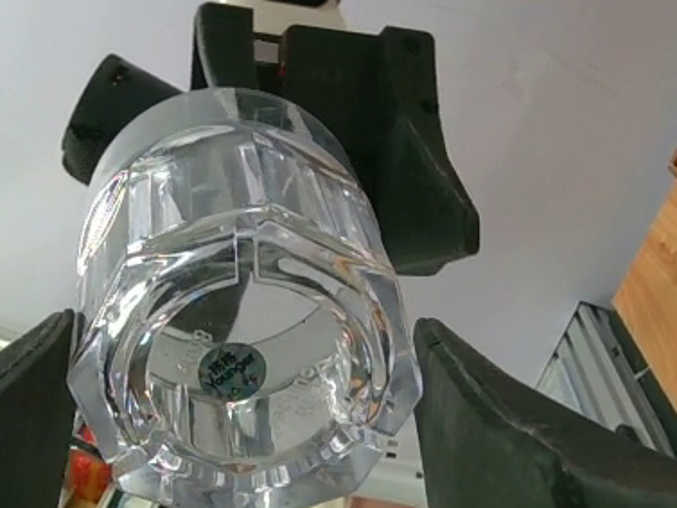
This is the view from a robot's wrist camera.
| extra camera distance pixel x=202, y=126 compared to pixel x=112, y=363 | 0.039 meters. |
| deeper object, pixel x=361, y=171 vs pixel x=586, y=324 | Pixel x=586, y=324. |
| farther from viewpoint pixel x=372, y=356 vs pixel x=532, y=139 | Pixel x=532, y=139. |
